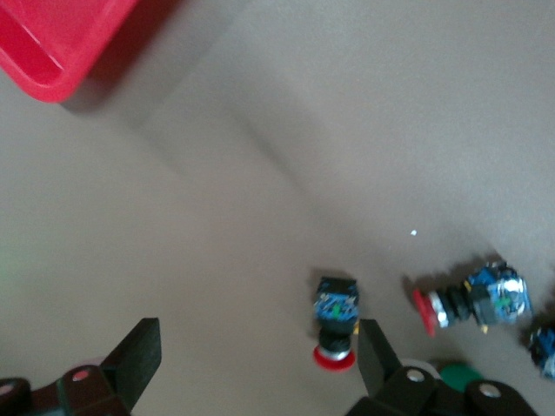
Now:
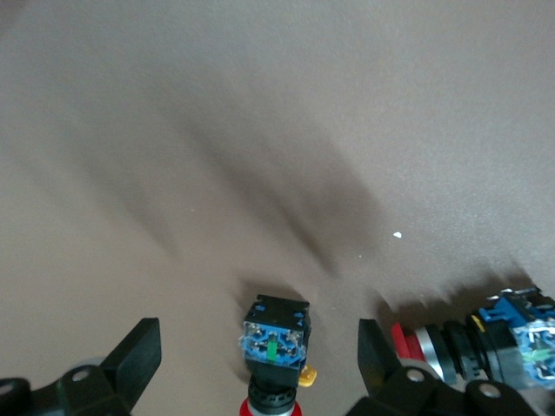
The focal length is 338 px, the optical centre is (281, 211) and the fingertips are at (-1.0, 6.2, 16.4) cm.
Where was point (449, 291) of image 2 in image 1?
[449, 267]
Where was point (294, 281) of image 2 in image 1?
[346, 266]
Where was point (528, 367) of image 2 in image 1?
[498, 310]
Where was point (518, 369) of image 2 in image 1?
[492, 311]
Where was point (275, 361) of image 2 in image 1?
[338, 318]
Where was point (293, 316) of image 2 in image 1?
[348, 288]
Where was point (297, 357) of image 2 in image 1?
[352, 314]
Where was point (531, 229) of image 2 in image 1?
[498, 224]
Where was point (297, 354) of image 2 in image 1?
[352, 312]
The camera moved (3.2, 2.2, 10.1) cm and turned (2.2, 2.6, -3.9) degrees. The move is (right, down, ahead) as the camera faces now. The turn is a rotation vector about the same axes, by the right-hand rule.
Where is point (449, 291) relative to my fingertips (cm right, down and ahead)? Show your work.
Match in image 1: (449, 267)
Lens distortion: small
Without the rotation = (449, 267) rotated by (-2.2, -2.6, 3.9) degrees = (427, 290)
Disparity in x = 427 - 449 = -22 px
Pixels from centre = 427 - 281 = 146 px
Depth = (focal length × move right - pixels from centre × move ahead) / disparity = (338 × 3.2 - 146 × 10.1) / (-22) = (1081.6 - 1474.6) / (-22) = -393 / (-22) = 17.9 cm
Right of the camera = (x - centre x) × depth / focal length = (449 - 281) × 17.9 / 338 = 8.9 cm
Down from the camera = (y - centre y) × depth / focal length = (291 - 211) × 17.9 / 338 = 4.2 cm
From the fingertips = (right, down, depth) - fingertips = (8.9, 4.2, 17.9) - (-1.0, 6.2, 16.4) = (9.9, -2.0, 1.5) cm
Is that point where the fingertips would close? no
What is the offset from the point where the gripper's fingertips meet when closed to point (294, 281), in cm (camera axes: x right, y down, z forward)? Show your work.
Match in image 1: (346, 266)
Lens distortion: small
Without the rotation = (346, 266) rotated by (-2.2, -2.6, 3.9) degrees = (326, 283)
Disparity in x = 326 - 294 = 32 px
Pixels from centre = 326 - 281 = 45 px
Depth = (focal length × move right - pixels from centre × move ahead) / disparity = (338 × 3.2 - 45 × 10.1) / 32 = (1081.6 - 454.5) / 32 = 627.1 / 32 = 19.6 cm
Right of the camera = (x - centre x) × depth / focal length = (294 - 281) × 19.6 / 338 = 0.8 cm
Down from the camera = (y - centre y) × depth / focal length = (281 - 211) × 19.6 / 338 = 4.1 cm
From the fingertips = (right, down, depth) - fingertips = (0.8, 4.1, 19.6) - (-1.0, 6.2, 16.4) = (1.8, -2.1, 3.2) cm
Is that point where the fingertips would close? no
